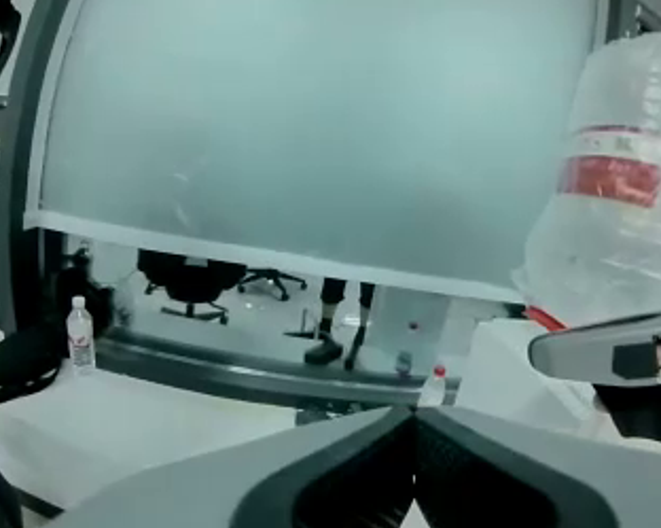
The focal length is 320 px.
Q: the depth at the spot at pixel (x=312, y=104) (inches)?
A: 31.0 in.
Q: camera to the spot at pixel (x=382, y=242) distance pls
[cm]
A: 87.5 cm.
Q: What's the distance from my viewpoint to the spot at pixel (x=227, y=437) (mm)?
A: 762 mm.
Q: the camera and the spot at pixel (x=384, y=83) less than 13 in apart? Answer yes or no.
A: No.
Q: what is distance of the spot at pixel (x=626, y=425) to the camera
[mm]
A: 145 mm.
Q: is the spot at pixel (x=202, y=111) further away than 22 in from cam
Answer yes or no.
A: Yes.
